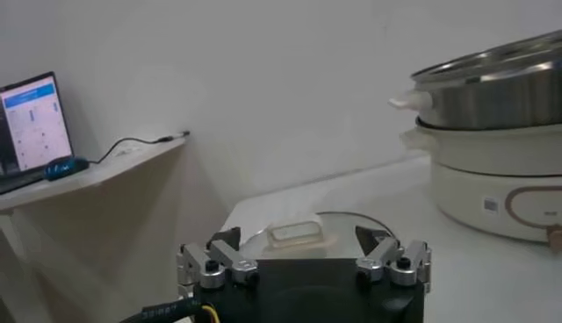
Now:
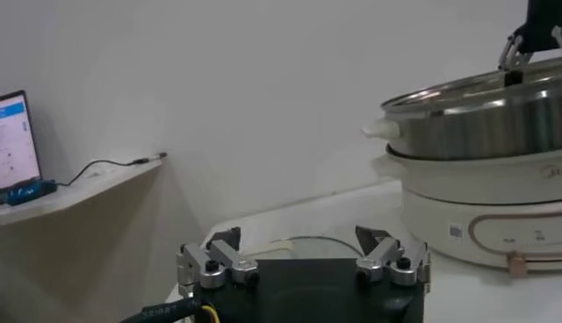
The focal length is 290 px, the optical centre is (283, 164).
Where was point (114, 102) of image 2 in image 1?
[138, 81]
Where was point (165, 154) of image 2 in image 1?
[188, 133]
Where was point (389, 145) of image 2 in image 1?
[419, 117]
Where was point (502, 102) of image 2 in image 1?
[549, 65]
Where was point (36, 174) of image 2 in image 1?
[68, 152]
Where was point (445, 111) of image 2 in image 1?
[482, 78]
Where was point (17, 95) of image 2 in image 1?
[47, 76]
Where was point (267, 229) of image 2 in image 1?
[290, 205]
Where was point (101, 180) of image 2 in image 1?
[128, 158]
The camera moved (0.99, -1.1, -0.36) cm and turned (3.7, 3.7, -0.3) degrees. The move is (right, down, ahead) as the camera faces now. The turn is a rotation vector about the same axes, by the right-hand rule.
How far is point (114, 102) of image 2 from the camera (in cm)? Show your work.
Same point in image 1: (138, 81)
Lens distortion: small
With the camera's turn undone = (138, 81) rotated by (-3.7, -3.7, 0.3) degrees = (117, 98)
Disparity in y = 98 − 102 = -4 px, too small to triangulate
Depth by eye ≈ 73.9 cm
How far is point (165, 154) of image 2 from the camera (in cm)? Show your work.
Same point in image 1: (188, 133)
Lens distortion: small
With the camera's turn undone = (188, 133) rotated by (-3.7, -3.7, 0.3) degrees = (167, 151)
Disparity in y = 151 − 154 = -3 px, too small to triangulate
Depth by eye ≈ 75.7 cm
